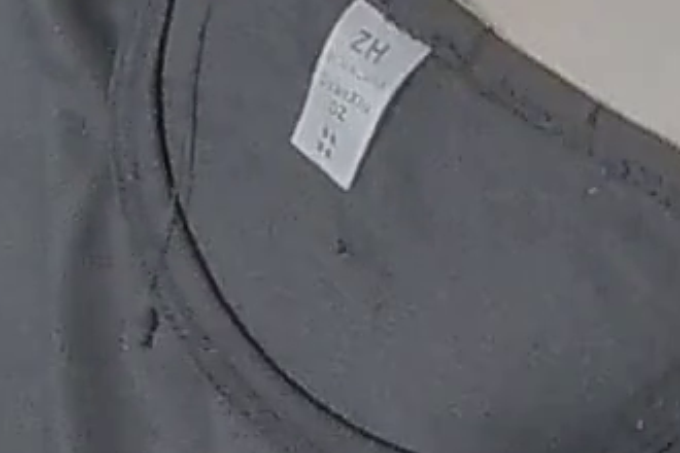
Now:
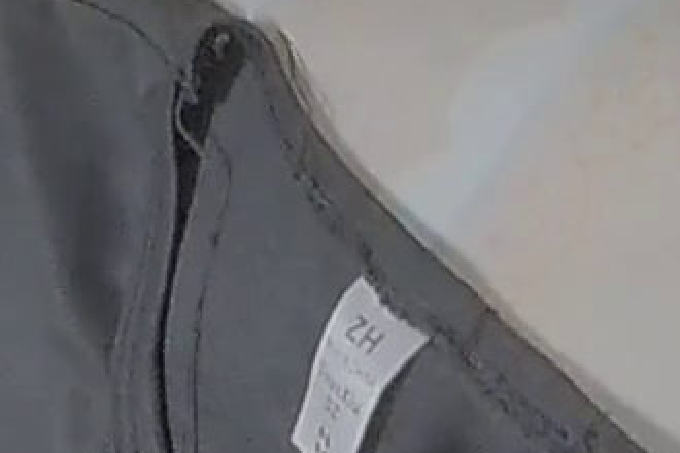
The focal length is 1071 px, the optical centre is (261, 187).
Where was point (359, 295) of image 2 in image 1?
[362, 12]
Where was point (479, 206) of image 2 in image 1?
out of view
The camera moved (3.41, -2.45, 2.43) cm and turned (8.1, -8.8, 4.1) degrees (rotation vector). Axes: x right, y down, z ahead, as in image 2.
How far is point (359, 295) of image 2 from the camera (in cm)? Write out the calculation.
Same point in image 1: (362, 12)
Lens distortion: small
With the camera's turn undone = (362, 12) rotated by (-8.1, 8.8, -4.1) degrees = (522, 150)
Disparity in x = 522 - 359 = 163 px
Pixels from centre = 522 - 261 = 261 px
Depth = (focal length × move right - pixels from centre × move ahead) / disparity = (1071 × 3.41 - 261 × 2.43) / 163 = (3652.11 - 634.23) / 163 = 3017.88 / 163 = 18.5 cm
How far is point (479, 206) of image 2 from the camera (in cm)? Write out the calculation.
Same point in image 1: out of view, so can't triangulate
Depth ≈ 16.9 cm
